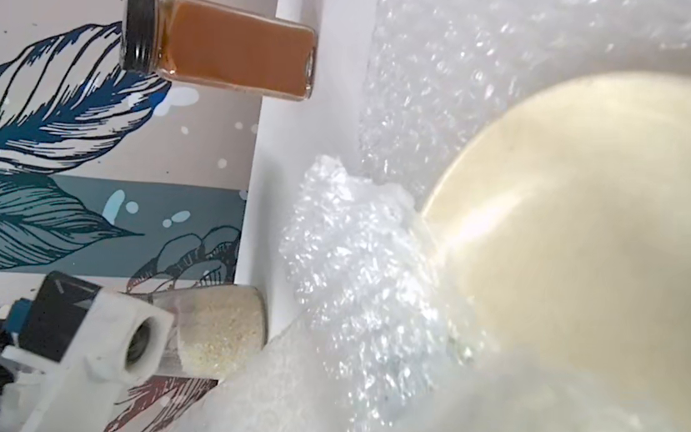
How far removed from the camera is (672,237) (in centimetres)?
11.5

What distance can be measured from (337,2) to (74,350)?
0.718ft

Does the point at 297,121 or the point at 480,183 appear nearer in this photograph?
the point at 480,183

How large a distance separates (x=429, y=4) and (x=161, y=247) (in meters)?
0.39

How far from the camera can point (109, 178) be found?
0.49 meters

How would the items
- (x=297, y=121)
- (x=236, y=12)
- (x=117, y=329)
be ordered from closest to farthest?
(x=117, y=329)
(x=236, y=12)
(x=297, y=121)

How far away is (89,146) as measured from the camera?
479mm

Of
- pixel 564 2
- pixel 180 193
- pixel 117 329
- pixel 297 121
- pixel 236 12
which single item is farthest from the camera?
pixel 180 193

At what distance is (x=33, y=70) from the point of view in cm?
44.9

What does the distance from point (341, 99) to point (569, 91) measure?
19.1cm

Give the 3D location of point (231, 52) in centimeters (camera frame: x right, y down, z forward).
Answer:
(-6.5, -8.8, 32.8)

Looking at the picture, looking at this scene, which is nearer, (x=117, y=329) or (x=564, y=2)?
(x=564, y=2)

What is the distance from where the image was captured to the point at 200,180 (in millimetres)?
519

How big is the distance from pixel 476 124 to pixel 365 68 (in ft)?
0.39

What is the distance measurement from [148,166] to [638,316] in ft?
1.48

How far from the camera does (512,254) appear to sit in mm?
154

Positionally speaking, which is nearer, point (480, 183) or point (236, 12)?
point (480, 183)

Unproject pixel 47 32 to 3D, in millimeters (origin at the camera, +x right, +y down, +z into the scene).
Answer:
(-228, -131, 445)

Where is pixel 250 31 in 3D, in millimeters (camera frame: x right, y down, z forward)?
(-54, -100, 330)

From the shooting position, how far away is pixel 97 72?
465 mm

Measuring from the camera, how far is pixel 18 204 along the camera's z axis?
47.3 cm

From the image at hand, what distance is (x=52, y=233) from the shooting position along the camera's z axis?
1.602ft

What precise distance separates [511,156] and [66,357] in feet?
0.55
